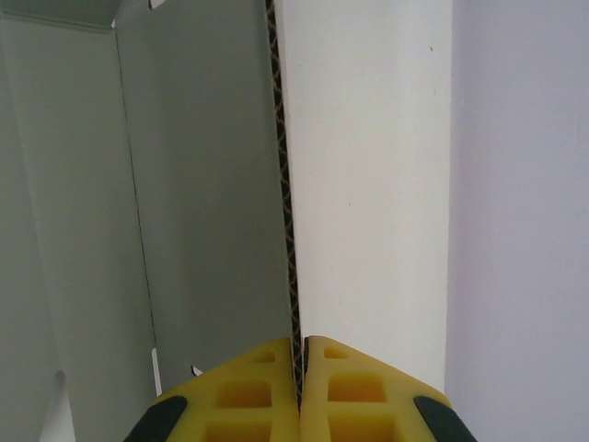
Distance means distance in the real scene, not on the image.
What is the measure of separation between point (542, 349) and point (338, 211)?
33.0 cm

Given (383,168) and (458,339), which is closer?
(383,168)

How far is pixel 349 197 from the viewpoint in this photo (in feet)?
1.000

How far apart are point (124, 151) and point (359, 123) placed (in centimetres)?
19.3

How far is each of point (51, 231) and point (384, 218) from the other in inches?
10.68

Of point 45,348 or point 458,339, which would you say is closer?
point 45,348

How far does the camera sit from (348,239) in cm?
31.0

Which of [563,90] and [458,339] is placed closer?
[563,90]

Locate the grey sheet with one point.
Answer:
[184,184]

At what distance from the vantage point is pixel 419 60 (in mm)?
361

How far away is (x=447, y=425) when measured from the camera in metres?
0.055

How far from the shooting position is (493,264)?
17.66 inches

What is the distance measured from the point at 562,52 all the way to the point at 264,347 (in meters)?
0.447

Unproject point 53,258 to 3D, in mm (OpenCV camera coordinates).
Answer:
(-109, 17, 160)

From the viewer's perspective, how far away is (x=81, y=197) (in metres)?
0.166

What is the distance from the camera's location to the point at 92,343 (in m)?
0.175

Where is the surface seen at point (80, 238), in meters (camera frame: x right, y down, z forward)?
(-0.101, 0.009, 0.167)

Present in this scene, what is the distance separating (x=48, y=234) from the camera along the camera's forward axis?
158 mm
